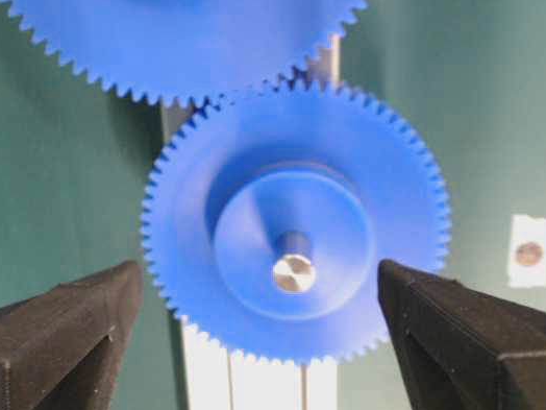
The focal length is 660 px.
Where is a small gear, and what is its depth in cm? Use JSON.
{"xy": [292, 186], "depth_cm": 20.5}
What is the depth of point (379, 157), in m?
0.21
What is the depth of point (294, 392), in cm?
28.0
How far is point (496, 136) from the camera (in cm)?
26.2
